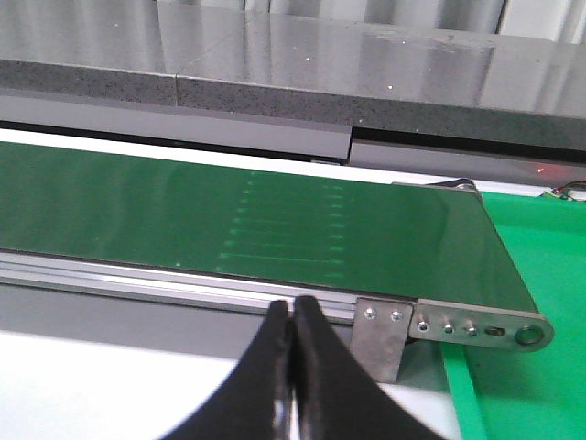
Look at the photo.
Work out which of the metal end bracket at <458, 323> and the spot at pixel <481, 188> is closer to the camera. The metal end bracket at <458, 323>
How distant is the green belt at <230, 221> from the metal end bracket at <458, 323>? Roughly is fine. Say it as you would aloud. Seventeen centimetres
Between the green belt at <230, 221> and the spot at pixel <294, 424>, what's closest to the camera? The spot at pixel <294, 424>
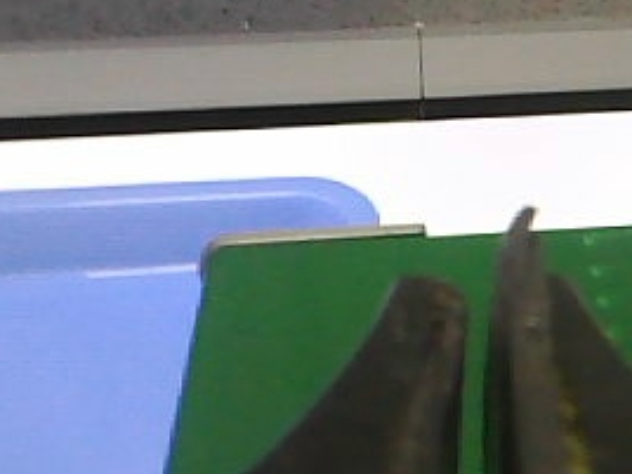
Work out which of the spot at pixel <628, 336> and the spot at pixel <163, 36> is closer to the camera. The spot at pixel <628, 336>
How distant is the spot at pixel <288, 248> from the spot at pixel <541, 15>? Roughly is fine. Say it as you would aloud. Twenty-two centimetres
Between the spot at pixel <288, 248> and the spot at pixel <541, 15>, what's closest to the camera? The spot at pixel <288, 248>
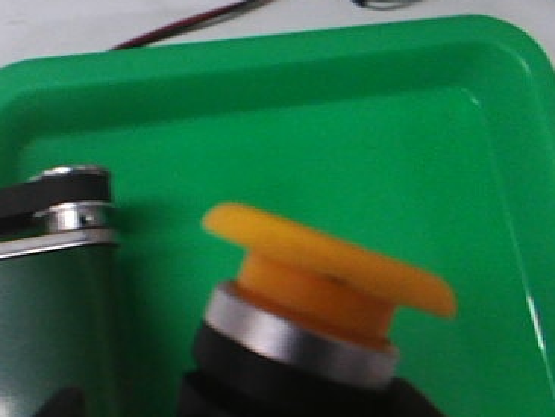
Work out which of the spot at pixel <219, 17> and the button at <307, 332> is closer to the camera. The button at <307, 332>
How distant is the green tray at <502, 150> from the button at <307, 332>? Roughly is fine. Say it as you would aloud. Twenty-seven centimetres
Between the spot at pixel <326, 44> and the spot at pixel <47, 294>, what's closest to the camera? The spot at pixel <47, 294>
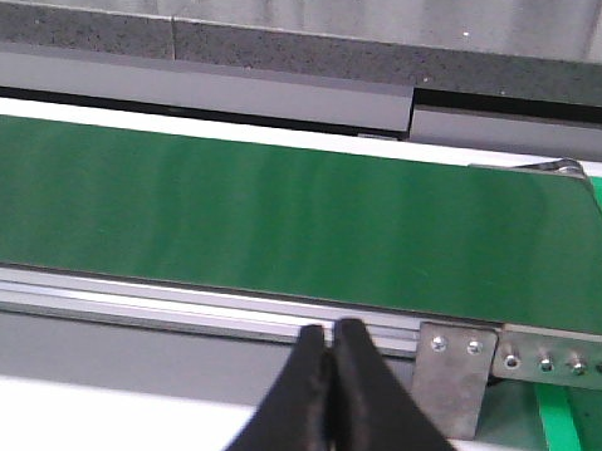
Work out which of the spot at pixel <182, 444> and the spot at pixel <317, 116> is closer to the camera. The spot at pixel <182, 444>
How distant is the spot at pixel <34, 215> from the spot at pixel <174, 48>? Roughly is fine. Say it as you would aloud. Twenty-eight centimetres
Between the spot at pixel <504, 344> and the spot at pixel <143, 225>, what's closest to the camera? The spot at pixel <504, 344>
